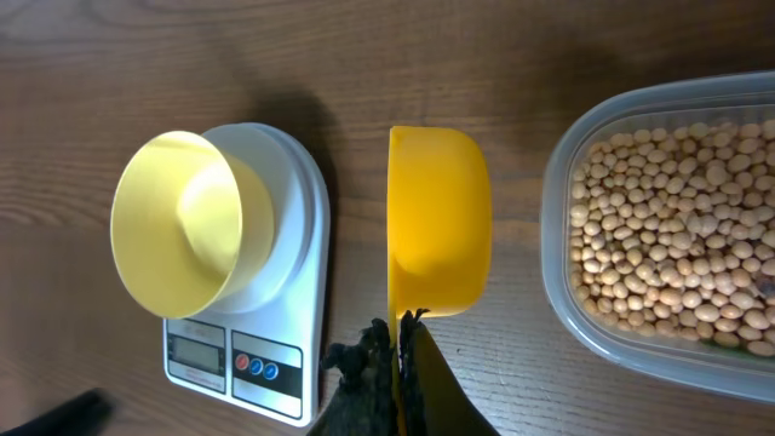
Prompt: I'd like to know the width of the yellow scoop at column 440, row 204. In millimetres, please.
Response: 28 millimetres

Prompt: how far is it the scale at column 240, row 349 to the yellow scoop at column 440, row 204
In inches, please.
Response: 10.2 inches

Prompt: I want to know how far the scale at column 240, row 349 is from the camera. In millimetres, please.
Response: 301 millimetres

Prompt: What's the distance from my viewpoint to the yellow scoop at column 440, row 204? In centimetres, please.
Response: 10.2 centimetres

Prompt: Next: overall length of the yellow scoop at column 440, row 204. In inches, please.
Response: 2.0 inches

